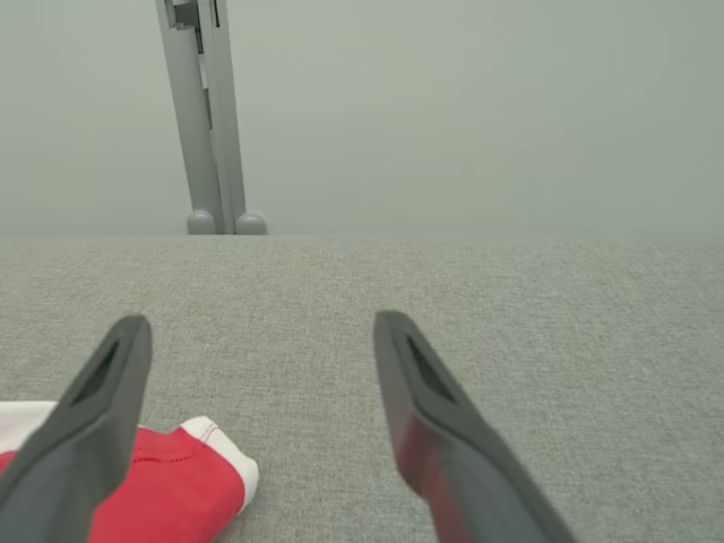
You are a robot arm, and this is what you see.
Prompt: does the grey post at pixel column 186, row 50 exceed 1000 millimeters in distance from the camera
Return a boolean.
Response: False

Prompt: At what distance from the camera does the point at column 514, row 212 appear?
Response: About 711 millimeters.

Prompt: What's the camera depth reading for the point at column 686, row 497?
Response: About 234 millimeters.

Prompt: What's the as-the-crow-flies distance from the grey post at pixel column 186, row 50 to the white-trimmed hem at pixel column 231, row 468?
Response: About 549 millimeters.

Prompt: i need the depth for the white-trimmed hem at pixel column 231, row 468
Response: About 203 millimeters.

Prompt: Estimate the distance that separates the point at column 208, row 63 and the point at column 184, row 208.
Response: About 194 millimeters.

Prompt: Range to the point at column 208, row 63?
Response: About 618 millimeters.

